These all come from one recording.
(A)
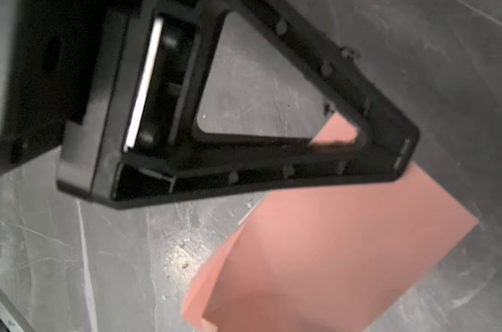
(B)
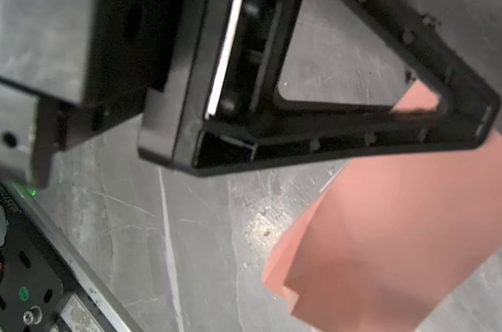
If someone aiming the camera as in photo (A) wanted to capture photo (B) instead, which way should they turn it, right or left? left
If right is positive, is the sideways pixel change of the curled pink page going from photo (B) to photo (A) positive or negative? negative
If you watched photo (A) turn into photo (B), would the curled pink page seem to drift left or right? right
